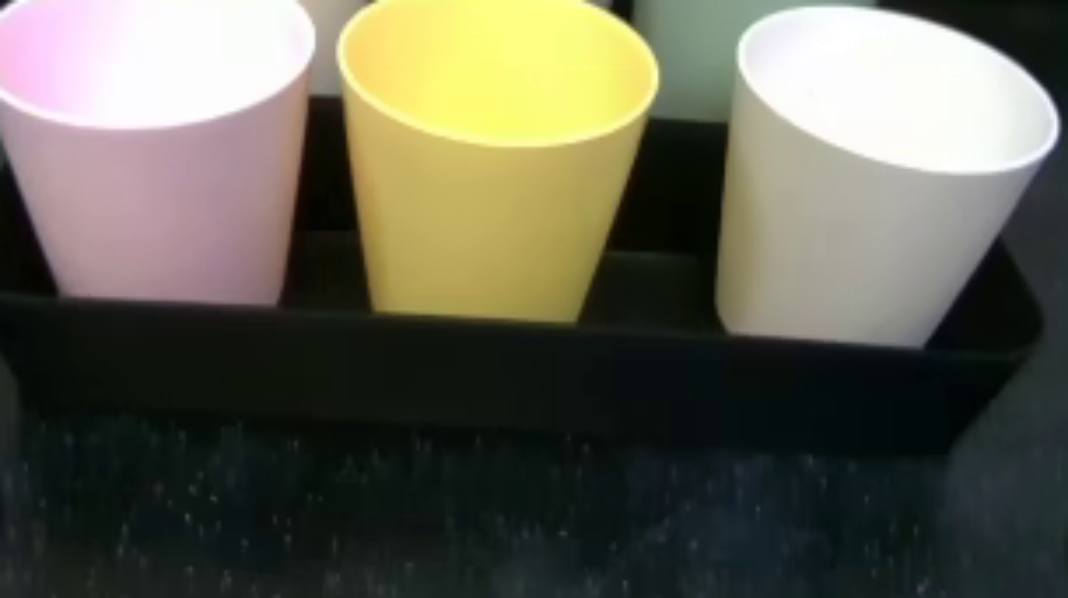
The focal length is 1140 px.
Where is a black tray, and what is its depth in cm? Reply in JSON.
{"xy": [635, 375], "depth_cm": 27.8}
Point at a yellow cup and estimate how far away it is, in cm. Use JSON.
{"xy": [495, 68], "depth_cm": 32.4}
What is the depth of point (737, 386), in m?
0.28
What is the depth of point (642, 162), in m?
0.35
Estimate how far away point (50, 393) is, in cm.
28.7
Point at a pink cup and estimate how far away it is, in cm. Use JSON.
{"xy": [138, 61], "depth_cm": 30.1}
